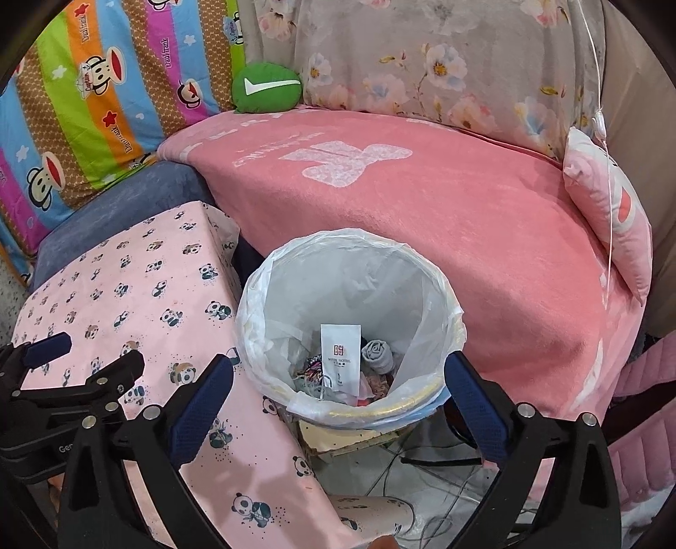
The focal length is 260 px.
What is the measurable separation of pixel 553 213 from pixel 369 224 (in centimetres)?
38.6

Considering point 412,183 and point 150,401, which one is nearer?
point 150,401

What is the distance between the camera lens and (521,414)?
0.202 feet

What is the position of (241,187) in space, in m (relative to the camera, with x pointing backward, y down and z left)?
(-0.542, -0.221, 0.224)

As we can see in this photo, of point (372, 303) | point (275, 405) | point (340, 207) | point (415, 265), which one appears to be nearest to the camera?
point (275, 405)

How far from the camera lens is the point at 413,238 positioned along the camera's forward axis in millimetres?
343

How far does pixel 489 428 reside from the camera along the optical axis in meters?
0.067

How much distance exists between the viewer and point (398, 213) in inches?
14.58

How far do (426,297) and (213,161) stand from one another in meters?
0.641

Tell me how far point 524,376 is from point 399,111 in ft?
3.238

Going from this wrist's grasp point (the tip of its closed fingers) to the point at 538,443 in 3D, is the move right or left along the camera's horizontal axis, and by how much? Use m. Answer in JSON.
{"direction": "right", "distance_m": 0.056}

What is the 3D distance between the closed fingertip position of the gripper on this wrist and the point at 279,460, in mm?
139

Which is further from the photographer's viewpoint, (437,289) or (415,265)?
(415,265)

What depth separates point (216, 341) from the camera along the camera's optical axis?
26.7cm

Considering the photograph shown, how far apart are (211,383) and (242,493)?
16.1 cm

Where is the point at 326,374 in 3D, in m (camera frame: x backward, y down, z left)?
(-0.398, 0.143, 0.020)

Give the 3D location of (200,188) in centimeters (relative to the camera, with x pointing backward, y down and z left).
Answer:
(-76.5, -32.6, 47.5)

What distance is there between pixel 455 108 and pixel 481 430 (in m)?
0.977

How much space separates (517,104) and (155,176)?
4.138 ft

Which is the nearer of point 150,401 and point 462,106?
point 150,401

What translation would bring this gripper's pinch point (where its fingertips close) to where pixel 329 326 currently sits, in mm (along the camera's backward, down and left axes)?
(-277, 30, 17)

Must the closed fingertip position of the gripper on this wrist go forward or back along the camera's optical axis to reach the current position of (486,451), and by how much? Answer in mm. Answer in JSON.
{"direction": "back", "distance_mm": 64}

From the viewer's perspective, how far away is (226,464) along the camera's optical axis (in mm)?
177

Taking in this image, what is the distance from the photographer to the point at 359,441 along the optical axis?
15.84 inches

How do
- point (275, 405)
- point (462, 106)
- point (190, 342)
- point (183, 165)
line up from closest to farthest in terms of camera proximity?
1. point (275, 405)
2. point (190, 342)
3. point (462, 106)
4. point (183, 165)

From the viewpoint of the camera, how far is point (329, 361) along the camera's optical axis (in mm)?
398

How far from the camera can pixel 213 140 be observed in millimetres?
724
